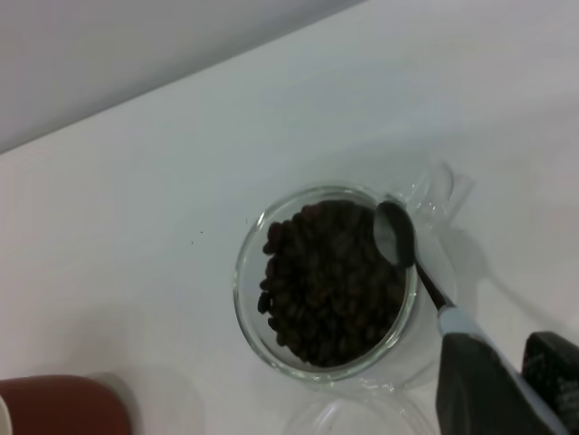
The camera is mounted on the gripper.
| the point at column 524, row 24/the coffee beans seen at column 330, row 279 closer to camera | The coffee beans seen at column 330, row 279 |
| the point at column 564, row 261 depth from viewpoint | 25.6 centimetres |
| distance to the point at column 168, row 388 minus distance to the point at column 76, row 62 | -7.5 centimetres |
